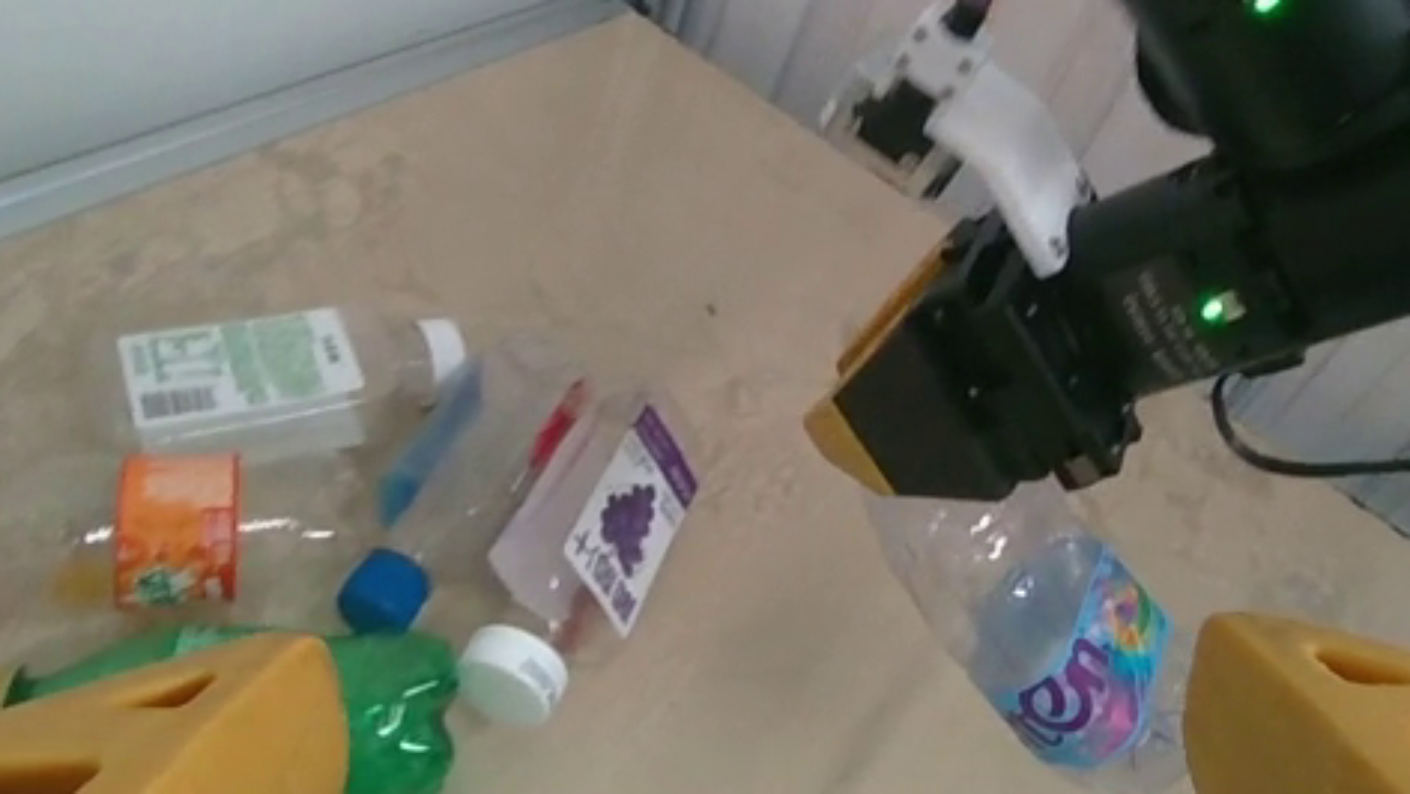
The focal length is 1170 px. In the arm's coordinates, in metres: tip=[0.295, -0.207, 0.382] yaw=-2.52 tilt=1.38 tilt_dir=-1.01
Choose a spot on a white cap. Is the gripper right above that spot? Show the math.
White cap: pixel (512, 676)
Spot straight below the gripper: below the picture
Offset right in the picture ≈ 0.002 m
Offset up in the picture ≈ 0.188 m
Picture right, in the arm's axes = (cos(yaw), sin(yaw)) = (cos(-2.52), sin(-2.52)) = (-0.813, -0.582)
Picture up, in the arm's axes = (-sin(yaw), cos(yaw)) = (0.582, -0.813)
Move = offset right × picture right + offset up × picture up = 0.002 × (-0.813, -0.582) + 0.188 × (0.582, -0.813) = (0.108, -0.154) m
Goal = tip + move = (0.295, -0.207) + (0.108, -0.154) = (0.403, -0.361) m
Distance to move = √(0.108² + (-0.154)²) = 0.188 m
Lined up (within 0.02 m)? 0.188 ≥ 0.02, so no
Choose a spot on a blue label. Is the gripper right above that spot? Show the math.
Blue label: pixel (1085, 711)
Spot straight below the gripper: below the picture
Offset right in the picture ≈ 0.177 m
Offset up in the picture ≈ 0.151 m
Picture right, in the arm's axes = (cos(yaw), sin(yaw)) = (cos(-2.52), sin(-2.52)) = (-0.813, -0.582)
Picture up, in the arm's axes = (-sin(yaw), cos(yaw)) = (0.582, -0.813)
Move = offset right × picture right + offset up × picture up = 0.177 × (-0.813, -0.582) + 0.151 × (0.582, -0.813) = (-0.056, -0.226) m
Goal = tip + move = (0.295, -0.207) + (-0.056, -0.226) = (0.239, -0.433) m
Distance to move = √((-0.056)² + (-0.226)²) = 0.233 m
Lined up (within 0.02 m)? 0.233 ≥ 0.02, so no
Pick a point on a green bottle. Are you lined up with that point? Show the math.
Green bottle: pixel (392, 676)
Spot straight below the gripper: below the picture
Offset right in the picture ≈ -0.040 m
Offset up in the picture ≈ 0.181 m
Picture right, in the arm's axes = (cos(yaw), sin(yaw)) = (cos(-2.52), sin(-2.52)) = (-0.813, -0.582)
Picture up, in the arm's axes = (-sin(yaw), cos(yaw)) = (0.582, -0.813)
Move = offset right × picture right + offset up × picture up = -0.040 × (-0.813, -0.582) + 0.181 × (0.582, -0.813) = (0.138, -0.124) m
Goal = tip + move = (0.295, -0.207) + (0.138, -0.124) = (0.433, -0.331) m
Distance to move = √(0.138² + (-0.124)²) = 0.186 m
Lined up (within 0.02 m)? 0.186 ≥ 0.02, so no
